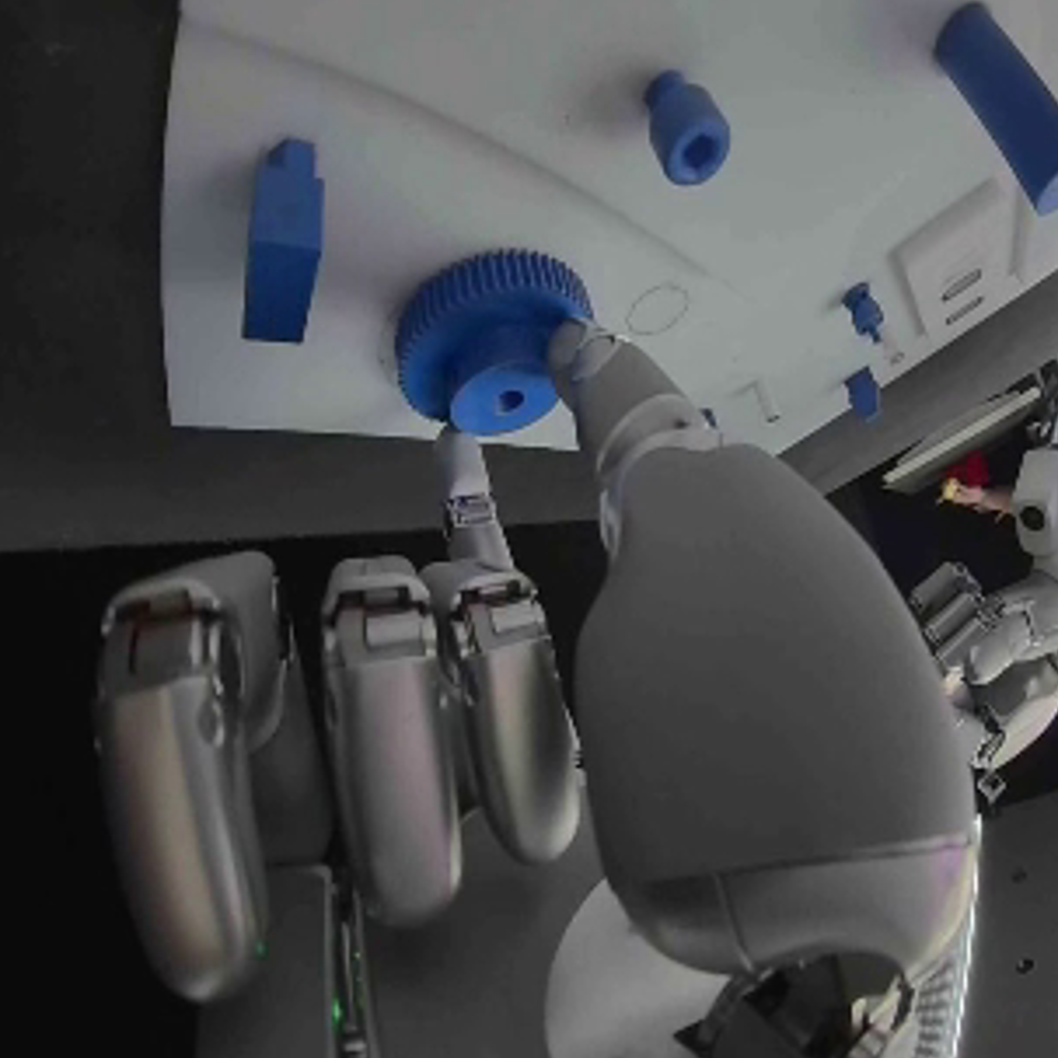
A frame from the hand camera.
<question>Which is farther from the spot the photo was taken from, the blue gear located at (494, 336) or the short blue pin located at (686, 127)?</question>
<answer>blue gear</answer>
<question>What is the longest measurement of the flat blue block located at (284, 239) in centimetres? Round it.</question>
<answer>3</answer>
